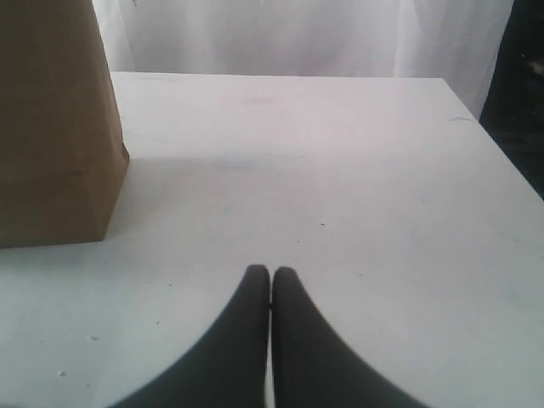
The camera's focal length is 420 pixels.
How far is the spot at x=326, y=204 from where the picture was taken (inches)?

16.4 in or so.

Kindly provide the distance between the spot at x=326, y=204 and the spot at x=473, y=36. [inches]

Close to 21.4 in.

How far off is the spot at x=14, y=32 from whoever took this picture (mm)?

Maybe 264 mm.

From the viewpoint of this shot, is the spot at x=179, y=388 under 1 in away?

No.

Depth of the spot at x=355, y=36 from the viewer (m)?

Around 0.749 m.

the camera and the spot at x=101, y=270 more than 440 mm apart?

No.

